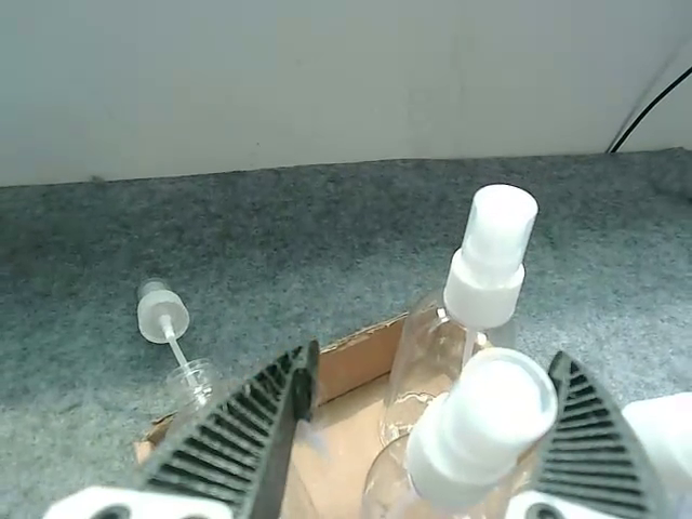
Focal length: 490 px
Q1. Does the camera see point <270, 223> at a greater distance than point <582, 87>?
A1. no

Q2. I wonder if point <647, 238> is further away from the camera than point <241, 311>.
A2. yes

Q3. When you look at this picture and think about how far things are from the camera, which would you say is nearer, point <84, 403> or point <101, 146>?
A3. point <84, 403>

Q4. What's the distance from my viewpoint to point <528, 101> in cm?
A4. 38.0 cm

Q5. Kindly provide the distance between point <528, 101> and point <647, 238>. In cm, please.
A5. 13.5 cm

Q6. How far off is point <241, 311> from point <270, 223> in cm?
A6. 7.5 cm

